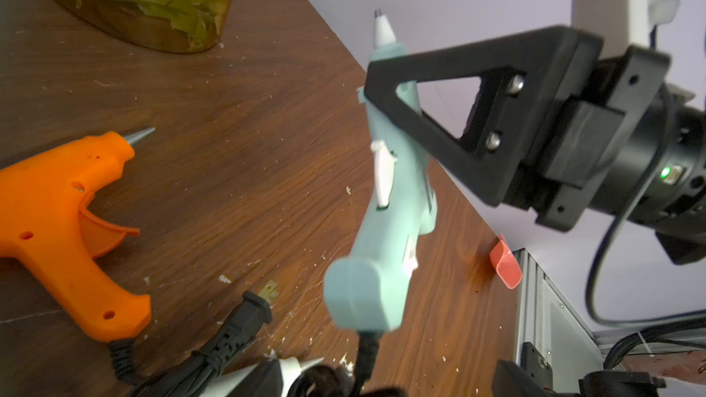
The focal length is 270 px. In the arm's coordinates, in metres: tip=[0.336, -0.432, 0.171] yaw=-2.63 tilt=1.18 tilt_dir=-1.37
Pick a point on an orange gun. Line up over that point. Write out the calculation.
Orange gun: pixel (83, 239)
Going straight down, the gripper lands at: (261, 390)
Error right in the picture ≈ -0.123 m
Error up in the picture ≈ 0.065 m
Picture right, in the arm's axes = (cos(yaw), sin(yaw)) = (cos(-2.63), sin(-2.63)) = (-0.872, -0.490)
Picture up, in the arm's axes = (-sin(yaw), cos(yaw)) = (0.490, -0.872)
Move = error right × picture right + error up × picture up = -0.123 × (-0.872, -0.490) + 0.065 × (0.490, -0.872) = (0.139, 0.004) m
Goal = tip + move = (0.336, -0.432) + (0.139, 0.004) = (0.475, -0.428) m
Distance to move = √(0.139² + 0.004²) = 0.139 m
Lined up before the move (within 0.02 m)? 0.139 ≥ 0.02, so no
